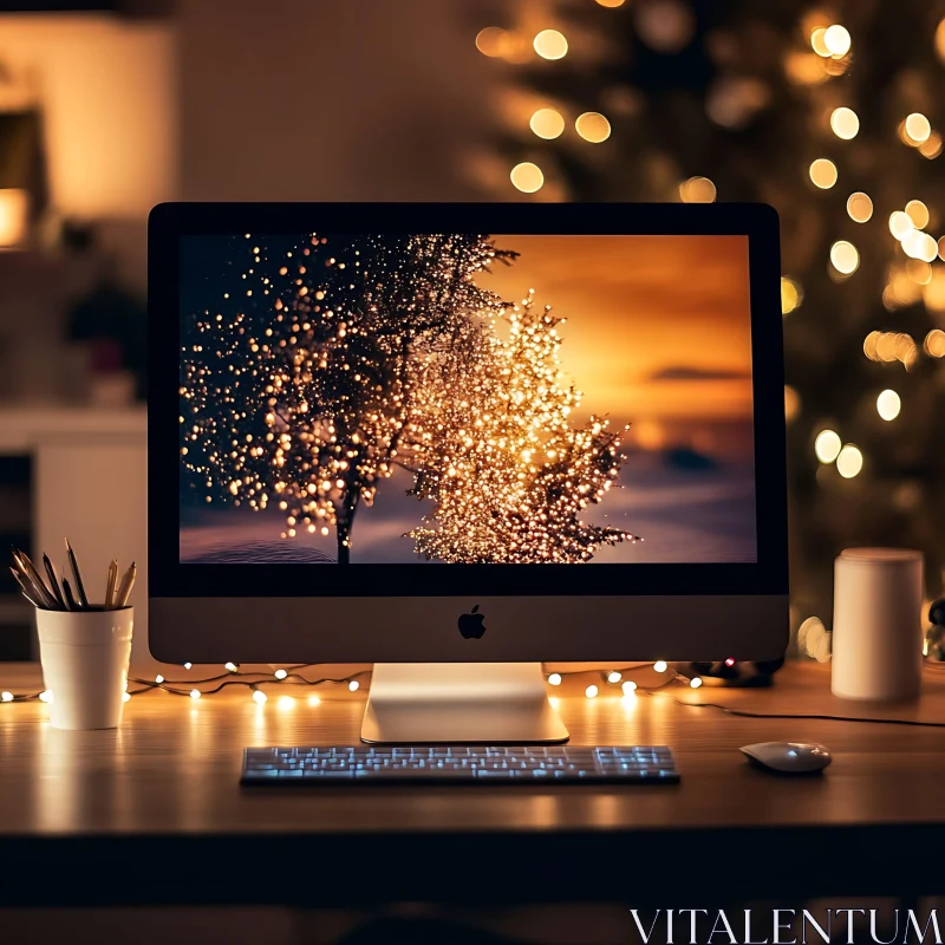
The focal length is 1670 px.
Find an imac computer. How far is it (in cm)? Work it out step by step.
Location: (466, 444)
Endpoints: (149, 444), (782, 449)
Span in the image = sqrt((782 - 149)**2 + (449 - 444)**2) = 633 px
Physical span ~ 66.1 cm
Depth = focal length * physical span / span in the image = 1670 * 66.1 / 633 = 174.4 cm
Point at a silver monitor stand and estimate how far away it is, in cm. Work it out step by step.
Location: (461, 705)
Endpoints: (369, 703), (555, 712)
Span in the image = sqrt((555 - 369)**2 + (712 - 703)**2) = 186 px
Physical span ~ 19.4 cm
Depth = focal length * physical span / span in the image = 1670 * 19.4 / 186 = 174.2 cm
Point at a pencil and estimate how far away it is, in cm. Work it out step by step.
Location: (77, 575)
Endpoints: (66, 539), (85, 606)
Span in the image = sqrt((85 - 66)**2 + (606 - 539)**2) = 70 px
Physical span ~ 7.2 cm
Depth = focal length * physical span / span in the image = 1670 * 7.2 / 70 = 171.8 cm
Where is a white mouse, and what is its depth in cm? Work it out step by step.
Location: (789, 757)
Endpoints: (742, 750), (832, 760)
Span in the image = sqrt((832 - 742)**2 + (760 - 750)**2) = 91 px
Physical span ~ 8.4 cm
Depth = focal length * physical span / span in the image = 1670 * 8.4 / 91 = 154.2 cm
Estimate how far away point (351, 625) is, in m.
1.730
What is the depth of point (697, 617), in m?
1.742
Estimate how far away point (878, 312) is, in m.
2.399
